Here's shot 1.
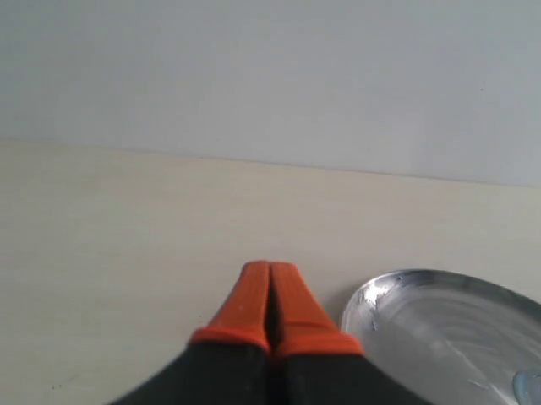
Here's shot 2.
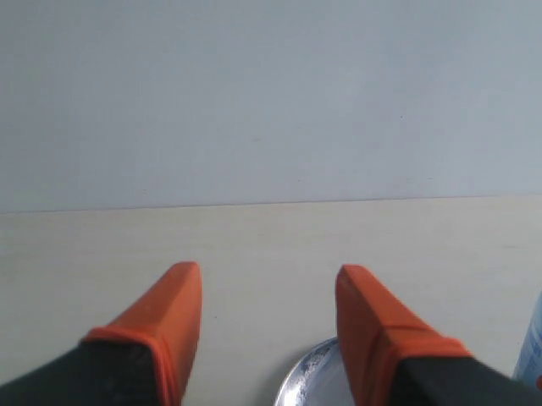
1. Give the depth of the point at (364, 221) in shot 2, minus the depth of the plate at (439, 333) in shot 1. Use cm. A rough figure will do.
36cm
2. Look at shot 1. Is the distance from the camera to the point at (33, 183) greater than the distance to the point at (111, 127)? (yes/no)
no
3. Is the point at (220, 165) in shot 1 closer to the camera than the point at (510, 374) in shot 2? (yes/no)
no
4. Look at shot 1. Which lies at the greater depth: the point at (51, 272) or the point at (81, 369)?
the point at (51, 272)
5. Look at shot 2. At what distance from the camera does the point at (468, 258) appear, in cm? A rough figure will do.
63cm
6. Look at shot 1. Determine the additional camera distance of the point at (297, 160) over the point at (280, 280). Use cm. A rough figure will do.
51cm
